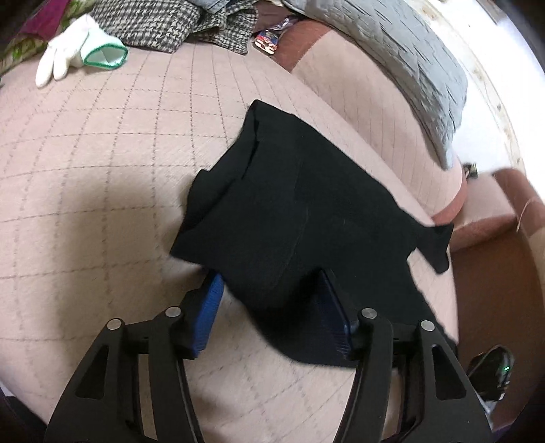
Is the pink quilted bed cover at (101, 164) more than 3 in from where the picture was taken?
yes
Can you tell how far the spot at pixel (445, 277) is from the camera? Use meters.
about 0.401 m
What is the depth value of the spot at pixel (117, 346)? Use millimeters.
about 48 mm
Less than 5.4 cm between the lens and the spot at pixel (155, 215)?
no
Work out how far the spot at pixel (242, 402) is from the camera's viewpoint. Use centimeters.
about 8.9 cm
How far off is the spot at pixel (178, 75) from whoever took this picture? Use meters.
about 0.189 m
